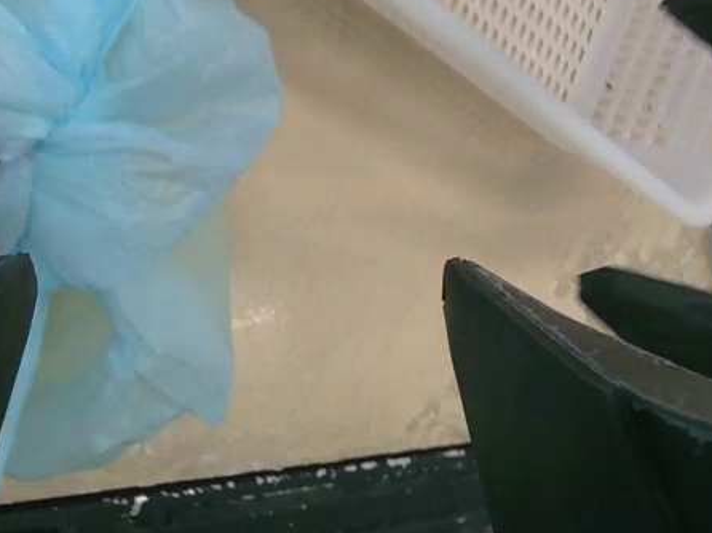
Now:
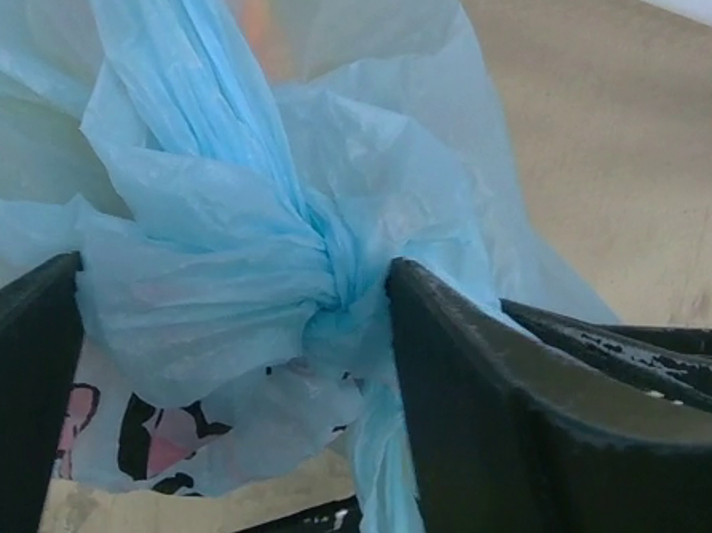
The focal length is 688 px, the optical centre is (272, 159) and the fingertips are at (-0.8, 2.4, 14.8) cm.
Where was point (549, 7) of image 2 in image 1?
[396, 85]
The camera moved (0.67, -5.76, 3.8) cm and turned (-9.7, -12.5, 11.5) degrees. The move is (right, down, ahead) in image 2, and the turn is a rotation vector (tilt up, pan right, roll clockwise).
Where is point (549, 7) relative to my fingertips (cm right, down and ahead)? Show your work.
Match in image 1: (396, 85)
Lens distortion: small
Without the rotation = (396, 85) rotated by (9.7, 12.5, -11.5) degrees = (535, -87)
Disparity in y = -87 − 7 = -94 px
Pixels from centre = -87 − 159 = -246 px
Depth = (focal length × move down − pixels from centre × move ahead) / disparity = (688 × (-5.76) − (-246) × 3.8) / (-94) = (-3962.88 − (-934.8)) / (-94) = -3028.08 / (-94) = 32.2 cm
Right of the camera = (x − centre x) × depth / focal length = (549 − 272) × 32.2 / 688 = 13.0 cm
Down from the camera = (y − centre y) × depth / focal length = (7 − 159) × 32.2 / 688 = -7.1 cm
Offset = (right, down, depth) − fingertips = (13.0, -7.1, 32.2) − (-0.8, 2.4, 14.8) = (13.8, -9.5, 17.4) cm
Between the fingers? no
